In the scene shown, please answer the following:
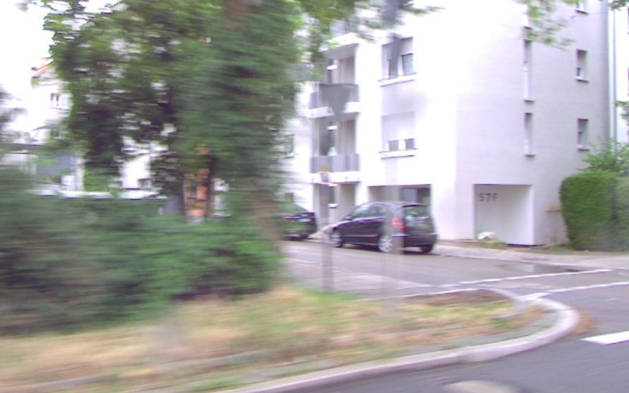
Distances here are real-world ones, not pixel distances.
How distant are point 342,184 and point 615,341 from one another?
2382 centimetres

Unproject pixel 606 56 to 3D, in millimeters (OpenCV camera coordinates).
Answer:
(12523, -5962, 33476)

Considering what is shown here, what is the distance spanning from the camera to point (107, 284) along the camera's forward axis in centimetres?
650

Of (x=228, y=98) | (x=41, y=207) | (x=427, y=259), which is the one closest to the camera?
(x=41, y=207)

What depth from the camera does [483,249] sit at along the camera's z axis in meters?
21.4

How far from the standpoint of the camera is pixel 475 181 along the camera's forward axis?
95.8 feet

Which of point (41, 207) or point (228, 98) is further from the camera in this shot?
point (228, 98)

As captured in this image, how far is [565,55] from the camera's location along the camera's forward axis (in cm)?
2982

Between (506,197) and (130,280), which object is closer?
(130,280)

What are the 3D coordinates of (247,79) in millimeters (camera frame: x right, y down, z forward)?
(-703, -1165, 7198)

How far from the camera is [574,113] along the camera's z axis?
30.5m

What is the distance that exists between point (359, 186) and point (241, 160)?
2145cm

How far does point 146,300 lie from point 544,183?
81.2 ft

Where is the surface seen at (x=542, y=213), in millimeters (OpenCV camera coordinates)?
(8455, 600, 28524)

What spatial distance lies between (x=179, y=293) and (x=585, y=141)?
27.1 meters

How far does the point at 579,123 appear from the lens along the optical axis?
30674 millimetres

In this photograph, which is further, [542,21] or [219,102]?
[542,21]

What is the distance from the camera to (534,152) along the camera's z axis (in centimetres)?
2835

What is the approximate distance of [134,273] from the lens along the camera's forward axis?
257 inches

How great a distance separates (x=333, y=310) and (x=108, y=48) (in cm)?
895

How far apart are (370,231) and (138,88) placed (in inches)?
436

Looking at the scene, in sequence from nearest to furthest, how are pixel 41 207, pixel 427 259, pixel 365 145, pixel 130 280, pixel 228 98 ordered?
pixel 41 207 < pixel 130 280 < pixel 228 98 < pixel 427 259 < pixel 365 145

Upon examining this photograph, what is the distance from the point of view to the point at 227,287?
6993mm
